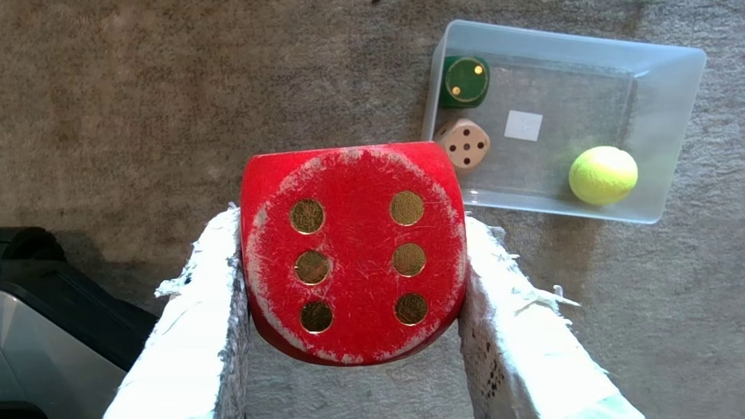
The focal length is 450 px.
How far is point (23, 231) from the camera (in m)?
0.485
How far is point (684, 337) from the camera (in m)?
0.597
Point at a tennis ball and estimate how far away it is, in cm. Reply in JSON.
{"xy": [602, 175], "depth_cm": 48.7}
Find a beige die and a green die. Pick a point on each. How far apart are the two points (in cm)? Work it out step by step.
Beige die: pixel (465, 143), depth ≈ 48.5 cm
Green die: pixel (465, 80), depth ≈ 47.0 cm
Offset across the image ≈ 6.3 cm
Depth offset = 48.5 - 47.0 = 1.5 cm
Distance = sqrt(offset across the image^2 + depth offset^2) = sqrt(6.3^2 + 1.5^2) = 6.5 cm
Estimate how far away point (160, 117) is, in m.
0.528
